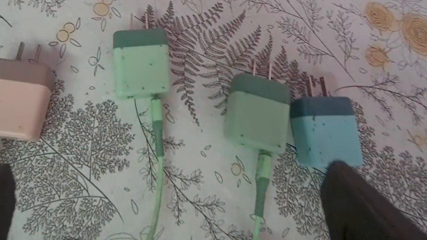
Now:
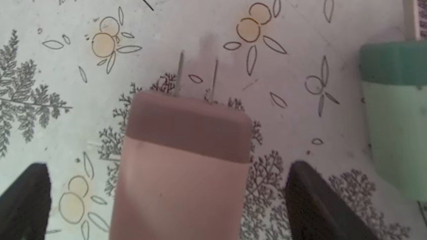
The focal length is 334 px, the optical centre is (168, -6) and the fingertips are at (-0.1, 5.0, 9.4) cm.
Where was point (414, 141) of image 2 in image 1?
[119, 71]
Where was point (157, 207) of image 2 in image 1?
out of view
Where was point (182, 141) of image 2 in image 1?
[14, 77]
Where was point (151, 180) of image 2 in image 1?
out of view
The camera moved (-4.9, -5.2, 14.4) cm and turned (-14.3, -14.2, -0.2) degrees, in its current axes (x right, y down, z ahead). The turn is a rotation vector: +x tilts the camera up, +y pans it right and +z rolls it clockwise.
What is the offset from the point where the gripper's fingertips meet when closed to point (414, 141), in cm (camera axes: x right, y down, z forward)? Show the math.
Same point in image 1: (119, 71)
Lens distortion: small
Without the rotation = (119, 71) rotated by (14.3, 14.2, 0.2) degrees = (203, -14)
Disparity in x = 203 - 414 = -211 px
Pixels from centre = 203 - 168 = 35 px
Depth = (focal length · move right - pixels from centre · move ahead) / disparity = (334 · (-4.9) - 35 · 14.4) / (-211) = (-1636.6 - 504) / (-211) = -2140.6 / (-211) = 10.1 cm
Right of the camera ≈ 7.5 cm
Down from the camera ≈ 4.2 cm
Offset = (right, down, depth) - fingertips = (7.5, 4.2, 10.1) - (-0.1, 5.0, 9.4) = (7.6, -0.8, 0.7) cm
Would closing now pinch that exact spot? no
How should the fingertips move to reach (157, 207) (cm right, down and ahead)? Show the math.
Same point in image 1: out of view, so can't triangulate
Estimated depth ≈ 10.6 cm
Right of the camera ≈ -0.3 cm
Down from the camera ≈ 6.4 cm
Offset = (right, down, depth) - fingertips = (-0.3, 6.4, 10.6) - (-0.1, 5.0, 9.4) = (-0.2, 1.4, 1.2) cm
Would closing now pinch that exact spot? maybe
